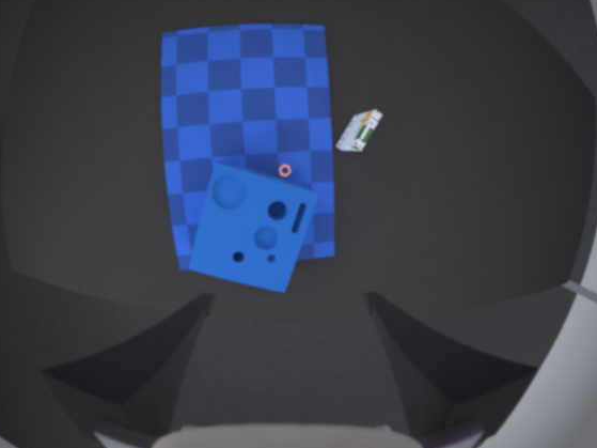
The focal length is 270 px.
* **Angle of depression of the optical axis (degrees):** 71
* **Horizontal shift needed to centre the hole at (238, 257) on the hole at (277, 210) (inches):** 3.2
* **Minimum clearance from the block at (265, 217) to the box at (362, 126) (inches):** 3.0
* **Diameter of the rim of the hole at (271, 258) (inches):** 0.5
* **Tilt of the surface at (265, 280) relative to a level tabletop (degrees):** 0
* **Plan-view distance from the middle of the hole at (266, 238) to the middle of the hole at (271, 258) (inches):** 1.2
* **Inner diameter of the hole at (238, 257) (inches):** 0.6
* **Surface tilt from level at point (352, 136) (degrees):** 90
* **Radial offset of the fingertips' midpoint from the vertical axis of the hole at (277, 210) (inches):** 0.9
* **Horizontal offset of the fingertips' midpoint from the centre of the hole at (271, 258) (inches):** 2.9
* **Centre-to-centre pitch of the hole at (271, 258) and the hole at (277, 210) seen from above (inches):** 2.7
